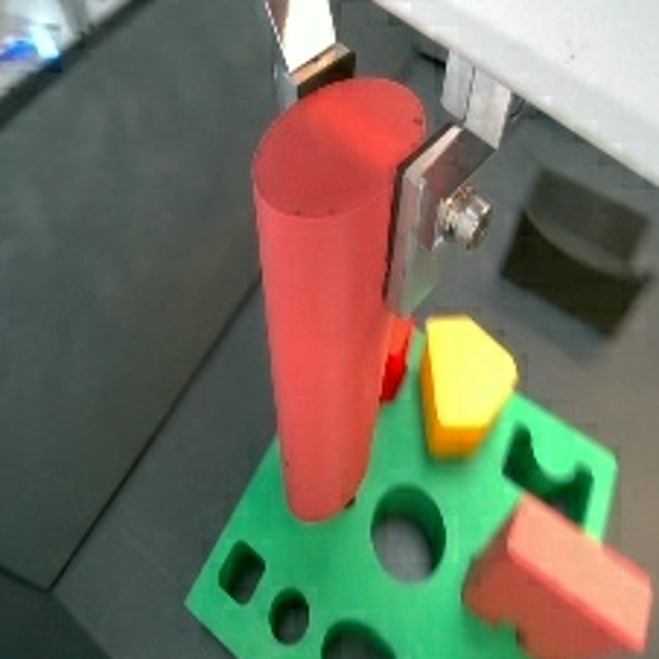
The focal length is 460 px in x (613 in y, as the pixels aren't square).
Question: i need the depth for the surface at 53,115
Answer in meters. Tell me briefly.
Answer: 0.360 meters.

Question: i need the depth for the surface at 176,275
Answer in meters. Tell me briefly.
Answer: 0.420 meters.

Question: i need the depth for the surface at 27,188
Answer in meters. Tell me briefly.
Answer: 0.347 meters.

